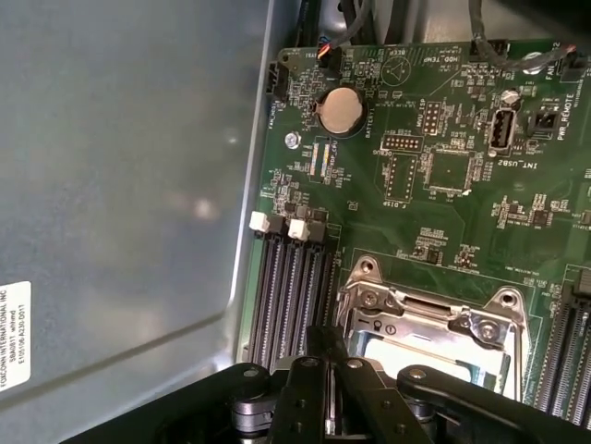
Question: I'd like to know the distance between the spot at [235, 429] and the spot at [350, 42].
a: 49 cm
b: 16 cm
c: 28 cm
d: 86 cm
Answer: b

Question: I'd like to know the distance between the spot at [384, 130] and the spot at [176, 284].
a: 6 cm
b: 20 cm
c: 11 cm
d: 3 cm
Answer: c

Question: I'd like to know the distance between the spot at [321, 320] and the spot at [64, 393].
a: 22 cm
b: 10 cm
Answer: b

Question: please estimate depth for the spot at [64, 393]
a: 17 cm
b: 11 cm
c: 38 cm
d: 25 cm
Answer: b

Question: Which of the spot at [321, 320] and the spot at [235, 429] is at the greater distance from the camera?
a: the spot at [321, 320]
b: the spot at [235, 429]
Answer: a

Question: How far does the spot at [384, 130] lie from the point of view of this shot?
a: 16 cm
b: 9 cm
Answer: a

